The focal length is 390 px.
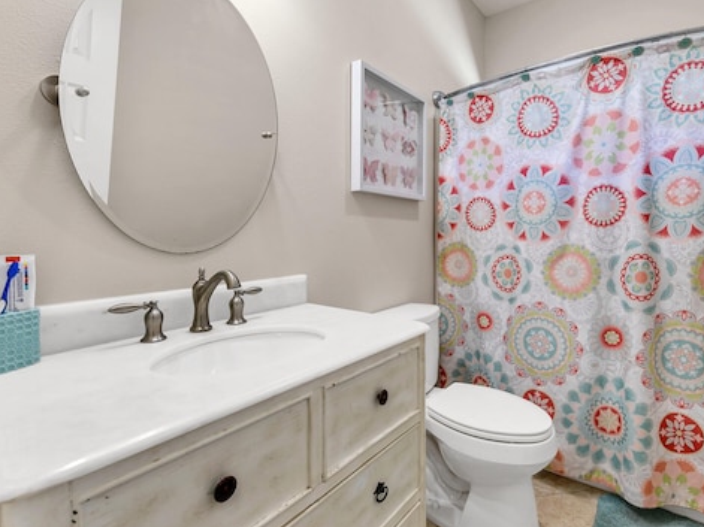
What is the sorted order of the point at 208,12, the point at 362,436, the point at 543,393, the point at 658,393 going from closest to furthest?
the point at 362,436
the point at 208,12
the point at 658,393
the point at 543,393

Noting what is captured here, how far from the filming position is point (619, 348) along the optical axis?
1.46m

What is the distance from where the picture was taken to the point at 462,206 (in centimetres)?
193

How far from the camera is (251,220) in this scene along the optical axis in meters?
1.24

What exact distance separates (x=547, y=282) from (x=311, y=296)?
1035mm

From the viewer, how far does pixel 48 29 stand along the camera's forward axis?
902mm

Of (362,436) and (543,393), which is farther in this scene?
(543,393)

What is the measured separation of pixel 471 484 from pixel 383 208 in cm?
115

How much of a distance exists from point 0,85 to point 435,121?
67.3 inches

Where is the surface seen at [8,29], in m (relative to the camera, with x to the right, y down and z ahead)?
(-0.64, -0.44, 0.86)

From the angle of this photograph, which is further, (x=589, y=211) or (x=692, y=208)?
(x=589, y=211)

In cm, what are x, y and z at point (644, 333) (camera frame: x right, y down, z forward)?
(114, 27, 138)

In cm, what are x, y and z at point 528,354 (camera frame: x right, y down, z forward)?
(82, 42, 170)

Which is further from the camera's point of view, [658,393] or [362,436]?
[658,393]

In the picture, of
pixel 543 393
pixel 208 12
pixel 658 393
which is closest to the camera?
pixel 208 12

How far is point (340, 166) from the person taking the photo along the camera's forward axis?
4.94 ft

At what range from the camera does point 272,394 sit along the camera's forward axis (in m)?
0.61

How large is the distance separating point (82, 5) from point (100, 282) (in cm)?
59

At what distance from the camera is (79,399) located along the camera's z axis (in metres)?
0.62

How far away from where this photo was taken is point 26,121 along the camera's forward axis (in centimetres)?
88

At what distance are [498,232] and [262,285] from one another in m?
1.14

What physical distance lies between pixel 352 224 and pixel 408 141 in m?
0.55

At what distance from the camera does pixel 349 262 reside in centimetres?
154
